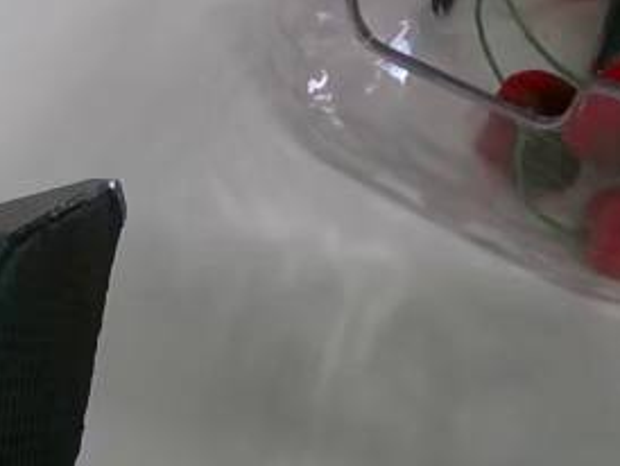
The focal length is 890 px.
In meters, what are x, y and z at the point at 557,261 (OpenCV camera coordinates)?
(0.064, 0.007, 0.229)

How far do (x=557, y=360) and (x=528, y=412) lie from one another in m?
0.016

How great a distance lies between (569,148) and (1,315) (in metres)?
0.177

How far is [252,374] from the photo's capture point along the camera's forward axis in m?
0.212

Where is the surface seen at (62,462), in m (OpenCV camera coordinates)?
(-0.022, 0.021, 0.084)

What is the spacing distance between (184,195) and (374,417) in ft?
0.268

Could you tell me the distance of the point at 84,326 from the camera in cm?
9.0

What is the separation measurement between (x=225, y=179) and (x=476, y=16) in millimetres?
100

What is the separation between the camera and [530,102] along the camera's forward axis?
0.785 feet

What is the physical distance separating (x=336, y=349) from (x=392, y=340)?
14 millimetres

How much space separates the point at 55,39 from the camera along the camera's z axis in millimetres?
285

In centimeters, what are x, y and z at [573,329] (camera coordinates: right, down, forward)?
(6.4, 2.3, 21.7)

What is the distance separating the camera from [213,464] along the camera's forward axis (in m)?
0.198

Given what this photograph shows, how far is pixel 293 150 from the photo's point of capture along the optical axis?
0.831 ft

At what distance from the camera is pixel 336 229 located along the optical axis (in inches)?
9.34

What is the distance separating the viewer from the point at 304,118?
0.852 ft

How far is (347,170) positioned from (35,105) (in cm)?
9.7

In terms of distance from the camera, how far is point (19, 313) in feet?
0.243
